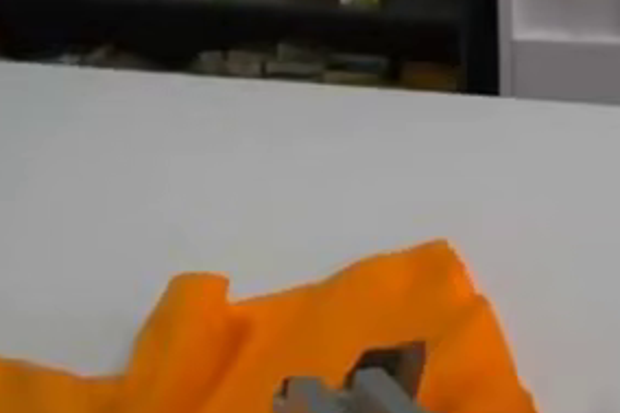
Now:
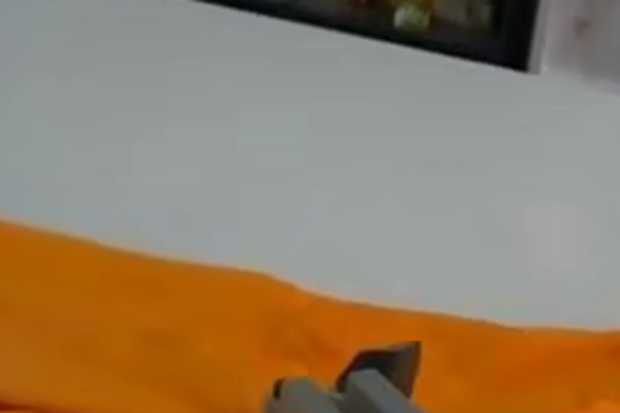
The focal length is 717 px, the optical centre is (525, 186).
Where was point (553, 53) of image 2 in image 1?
[525, 12]
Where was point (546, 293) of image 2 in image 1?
out of view
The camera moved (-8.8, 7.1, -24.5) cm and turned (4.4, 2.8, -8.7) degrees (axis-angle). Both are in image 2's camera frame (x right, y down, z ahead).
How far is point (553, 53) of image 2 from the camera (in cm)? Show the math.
Same point in image 1: (525, 12)
Lens distortion: small
Corrected for the turn = (525, 12) rotated by (-4.4, -2.8, 8.7) degrees = (512, 68)
Disparity in x = 512 − 553 = -41 px
Pixels from centre = 512 − 525 = -13 px
Depth = (focal length × move right − pixels from centre × move ahead) ÷ disparity = (717 × (-8.8) − (-13) × (-24.5)) ÷ (-41) = (-6309.6 − 318.5) ÷ (-41) = -6628.1 ÷ (-41) = 161.7 cm
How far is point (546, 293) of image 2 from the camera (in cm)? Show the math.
Same point in image 1: out of view, so can't triangulate
Depth by eye ≈ 39.8 cm
